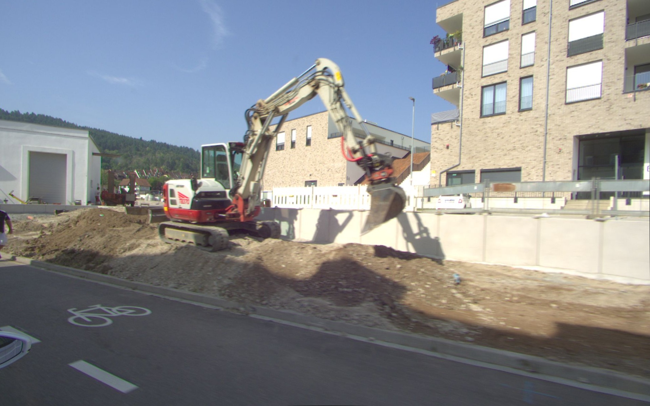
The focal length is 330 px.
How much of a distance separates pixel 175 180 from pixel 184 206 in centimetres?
77

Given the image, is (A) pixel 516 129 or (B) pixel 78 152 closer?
(A) pixel 516 129

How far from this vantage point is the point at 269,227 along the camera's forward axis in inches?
347

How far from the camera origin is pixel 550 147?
23215 millimetres

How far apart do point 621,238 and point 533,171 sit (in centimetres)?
2038

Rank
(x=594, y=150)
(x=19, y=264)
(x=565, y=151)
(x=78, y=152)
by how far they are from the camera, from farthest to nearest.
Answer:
(x=594, y=150) > (x=78, y=152) > (x=565, y=151) > (x=19, y=264)

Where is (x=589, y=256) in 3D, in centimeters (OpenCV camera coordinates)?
(505, 86, 635)

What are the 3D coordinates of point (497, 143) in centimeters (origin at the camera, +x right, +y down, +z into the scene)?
(1329, -487, 2566)

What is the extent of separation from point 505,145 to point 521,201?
20.6ft

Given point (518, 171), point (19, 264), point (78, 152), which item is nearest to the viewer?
point (19, 264)

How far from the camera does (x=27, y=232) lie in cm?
1430

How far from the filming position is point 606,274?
6.21m

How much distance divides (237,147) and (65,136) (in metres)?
25.6

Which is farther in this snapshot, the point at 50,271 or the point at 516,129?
the point at 516,129

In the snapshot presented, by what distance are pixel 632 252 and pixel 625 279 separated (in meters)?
0.49

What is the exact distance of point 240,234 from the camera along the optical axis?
876 cm

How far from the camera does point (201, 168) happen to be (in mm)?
9173

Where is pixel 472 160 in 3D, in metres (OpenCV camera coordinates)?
(11.94, -3.78, 26.96)

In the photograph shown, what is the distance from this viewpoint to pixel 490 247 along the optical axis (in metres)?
7.22

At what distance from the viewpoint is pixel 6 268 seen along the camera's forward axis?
28.3 feet

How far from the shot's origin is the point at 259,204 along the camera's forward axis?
9355 millimetres

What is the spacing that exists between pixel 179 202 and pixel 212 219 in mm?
937
